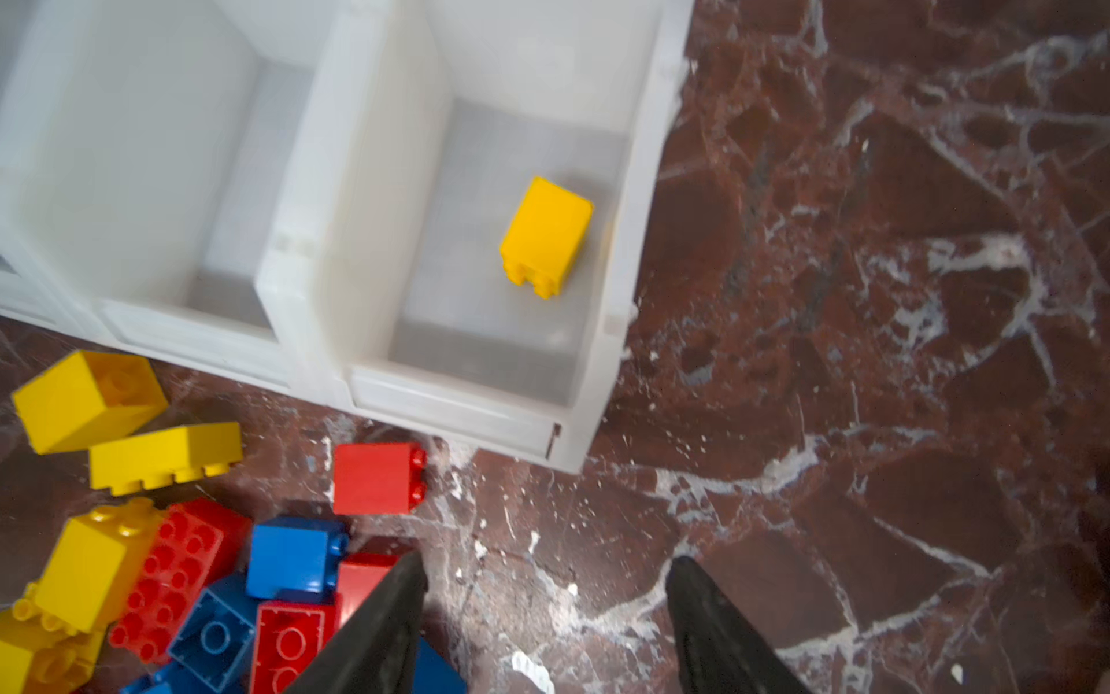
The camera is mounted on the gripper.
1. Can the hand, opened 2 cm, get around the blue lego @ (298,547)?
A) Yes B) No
B
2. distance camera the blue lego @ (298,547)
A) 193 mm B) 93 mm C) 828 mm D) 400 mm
A
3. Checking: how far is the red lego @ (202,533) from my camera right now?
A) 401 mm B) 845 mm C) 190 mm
C
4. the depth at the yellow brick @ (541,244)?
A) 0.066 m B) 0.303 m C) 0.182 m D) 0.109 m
C
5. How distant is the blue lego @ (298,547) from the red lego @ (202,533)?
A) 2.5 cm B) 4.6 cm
B
